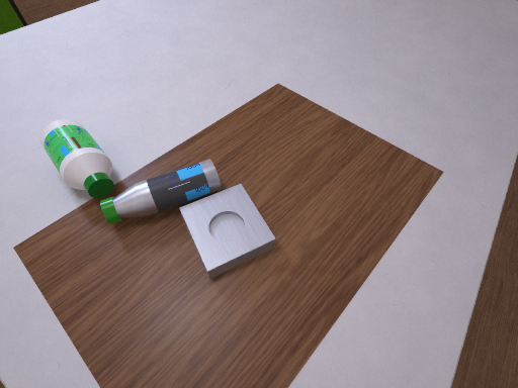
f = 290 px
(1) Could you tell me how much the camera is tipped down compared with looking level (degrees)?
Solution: Approximately 54 deg
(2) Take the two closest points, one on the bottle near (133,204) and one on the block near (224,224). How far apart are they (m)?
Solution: Approximately 0.008m
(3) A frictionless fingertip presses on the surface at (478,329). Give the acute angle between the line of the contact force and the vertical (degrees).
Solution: Approximately 0 deg
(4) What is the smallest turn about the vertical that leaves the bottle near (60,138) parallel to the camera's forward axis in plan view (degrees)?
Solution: Approximately 44 deg
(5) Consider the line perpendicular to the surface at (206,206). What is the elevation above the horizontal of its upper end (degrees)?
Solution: Approximately 90 deg
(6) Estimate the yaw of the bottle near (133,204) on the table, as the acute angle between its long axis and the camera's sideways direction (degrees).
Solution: Approximately 27 deg
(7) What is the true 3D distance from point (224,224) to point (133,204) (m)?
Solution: Approximately 0.106m
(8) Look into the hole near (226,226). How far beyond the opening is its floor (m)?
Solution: Approximately 0.006m
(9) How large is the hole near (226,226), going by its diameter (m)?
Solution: Approximately 0.041m
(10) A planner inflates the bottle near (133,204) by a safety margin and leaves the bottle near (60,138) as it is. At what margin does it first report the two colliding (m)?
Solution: Approximately 0.015m
